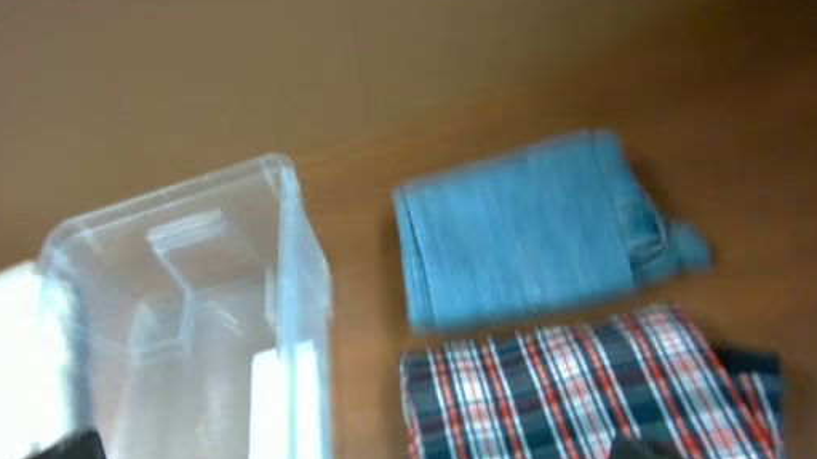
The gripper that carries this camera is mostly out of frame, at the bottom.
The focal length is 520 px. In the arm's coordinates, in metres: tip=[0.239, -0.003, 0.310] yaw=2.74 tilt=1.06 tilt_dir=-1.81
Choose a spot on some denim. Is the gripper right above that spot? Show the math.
Denim: pixel (536, 231)
Spot straight below the gripper: below the picture
Gap right in the picture ≈ 0.069 m
Gap up in the picture ≈ 0.276 m
Picture right, in the arm's axes = (cos(yaw), sin(yaw)) = (cos(2.74), sin(2.74)) = (-0.920, 0.391)
Picture up, in the arm's axes = (-sin(yaw), cos(yaw)) = (-0.391, -0.920)
Move = gap right × picture right + gap up × picture up = 0.069 × (-0.920, 0.391) + 0.276 × (-0.391, -0.920) = (-0.171, -0.227) m
New position = tip + move = (0.239, -0.003) + (-0.171, -0.227) = (0.068, -0.230) m
Length of the move = √((-0.171)² + (-0.227)²) = 0.284 m
Lined up (within 0.02 m)? 0.284 ≥ 0.02, so no
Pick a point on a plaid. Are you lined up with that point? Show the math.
Plaid: pixel (522, 399)
Spot straight below the gripper: below the picture
Gap right in the picture ≈ 0.031 m
Gap up in the picture ≈ 0.116 m
Picture right, in the arm's axes = (cos(yaw), sin(yaw)) = (cos(2.74), sin(2.74)) = (-0.920, 0.391)
Picture up, in the arm's axes = (-sin(yaw), cos(yaw)) = (-0.391, -0.920)
Move = gap right × picture right + gap up × picture up = 0.031 × (-0.920, 0.391) + 0.116 × (-0.391, -0.920) = (-0.074, -0.095) m
New position = tip + move = (0.239, -0.003) + (-0.074, -0.095) = (0.165, -0.098) m
Length of the move = √((-0.074)² + (-0.095)²) = 0.120 m
Lined up (within 0.02 m)? 0.120 ≥ 0.02, so no
